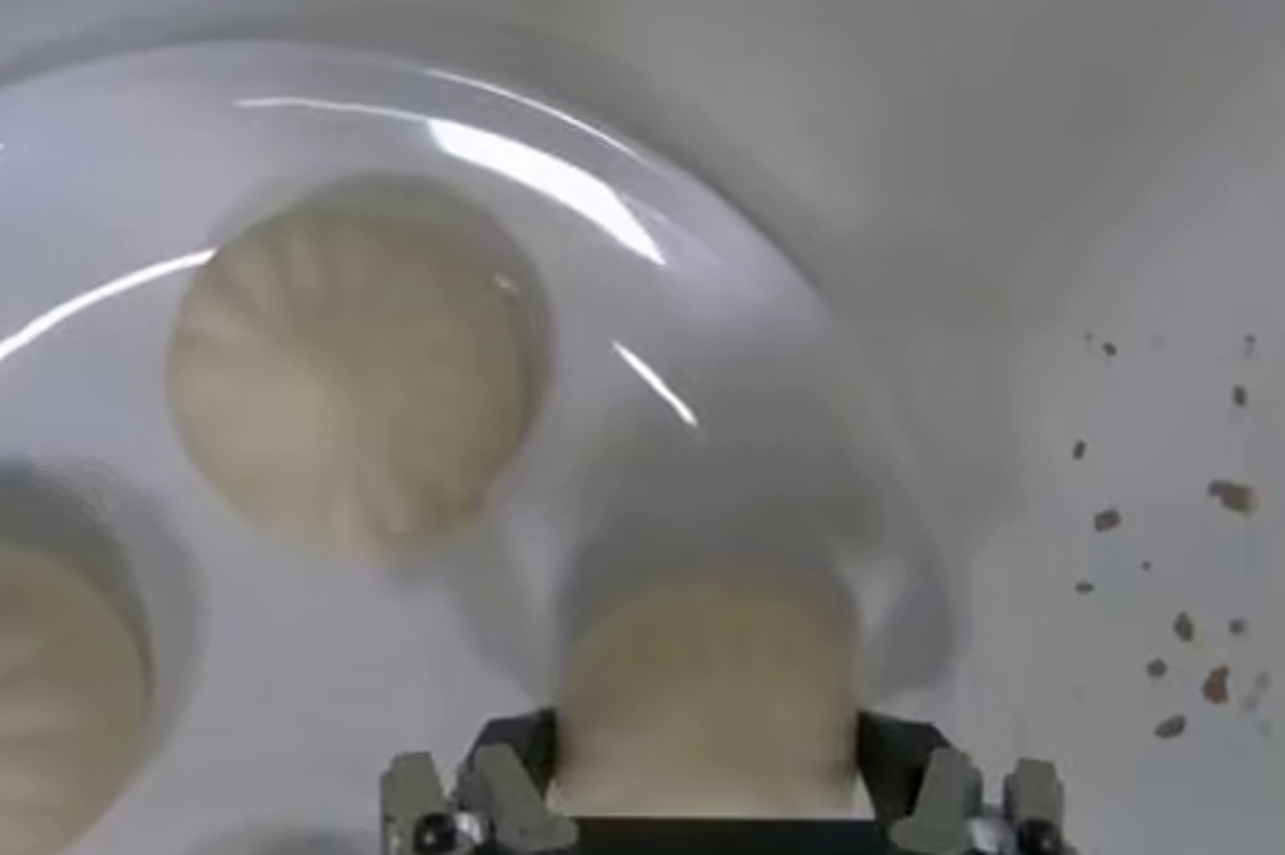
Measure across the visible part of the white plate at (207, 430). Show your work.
Actual size ≈ 19.4 cm
Endpoints: (62, 74), (372, 832)
Size in pixels = sqrt((372 - 62)^2 + (832 - 74)^2) = 819 px
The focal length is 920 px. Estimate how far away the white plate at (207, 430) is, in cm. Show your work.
Depth = focal length * actual size / size in pixels = 920 * 19.4 / 819 = 21.8 cm
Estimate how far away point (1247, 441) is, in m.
0.272
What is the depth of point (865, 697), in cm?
24.7
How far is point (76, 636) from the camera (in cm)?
19.9
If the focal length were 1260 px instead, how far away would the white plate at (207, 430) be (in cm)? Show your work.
Depth = focal length * actual size / size in pixels = 1260 * 19.4 / 819 = 29.8 cm
